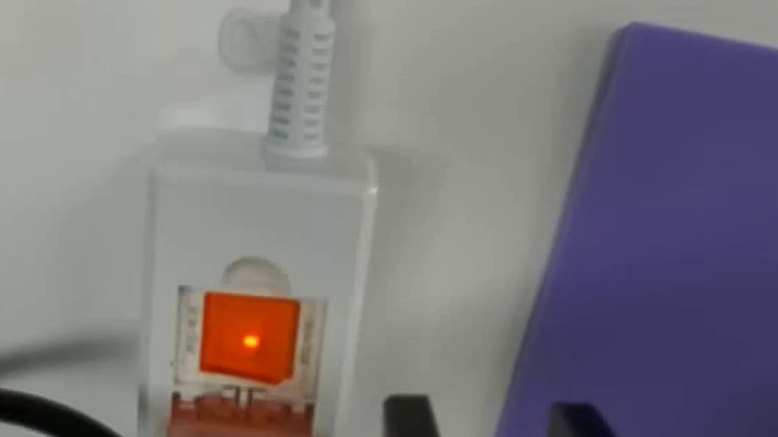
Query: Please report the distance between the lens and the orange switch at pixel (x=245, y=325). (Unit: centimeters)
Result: Approximately 22.6 centimeters.
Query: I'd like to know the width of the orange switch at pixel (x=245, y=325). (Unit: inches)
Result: Approximately 0.8 inches.
